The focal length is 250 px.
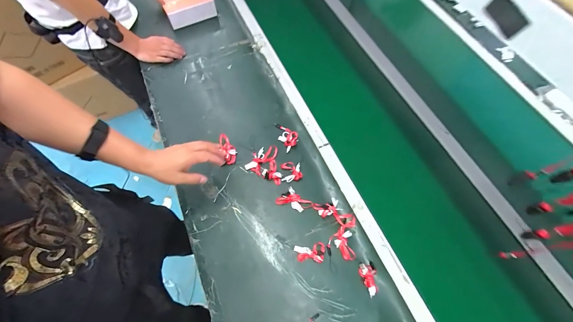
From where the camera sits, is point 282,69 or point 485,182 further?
point 282,69

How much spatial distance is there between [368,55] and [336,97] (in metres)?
0.26

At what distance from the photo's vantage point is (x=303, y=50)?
50.76 inches

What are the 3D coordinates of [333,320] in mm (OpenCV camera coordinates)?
(104, 354, 553)

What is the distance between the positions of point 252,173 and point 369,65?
61.8 centimetres

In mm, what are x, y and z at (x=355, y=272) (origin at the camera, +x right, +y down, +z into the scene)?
(164, 266, 593)

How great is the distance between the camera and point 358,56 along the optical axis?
1002 mm

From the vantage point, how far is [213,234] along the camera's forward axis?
63.3 cm

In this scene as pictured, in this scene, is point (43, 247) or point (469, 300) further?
point (469, 300)

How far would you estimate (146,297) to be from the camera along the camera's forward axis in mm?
452

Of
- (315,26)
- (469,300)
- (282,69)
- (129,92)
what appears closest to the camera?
(469,300)

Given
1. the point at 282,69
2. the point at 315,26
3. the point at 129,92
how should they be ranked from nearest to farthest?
the point at 282,69, the point at 129,92, the point at 315,26

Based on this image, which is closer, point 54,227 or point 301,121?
point 54,227

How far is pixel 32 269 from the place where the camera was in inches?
9.96

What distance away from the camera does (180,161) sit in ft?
1.70

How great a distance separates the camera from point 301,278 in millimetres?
589

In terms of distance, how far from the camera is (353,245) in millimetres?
612

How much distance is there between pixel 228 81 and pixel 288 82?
207 mm

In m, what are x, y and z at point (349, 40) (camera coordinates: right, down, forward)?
(0.255, -0.490, 1.017)

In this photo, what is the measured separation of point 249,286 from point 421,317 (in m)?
0.38

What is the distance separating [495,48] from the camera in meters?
0.85

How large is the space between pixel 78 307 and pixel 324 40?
1.20 meters

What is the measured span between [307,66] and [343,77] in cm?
27.2
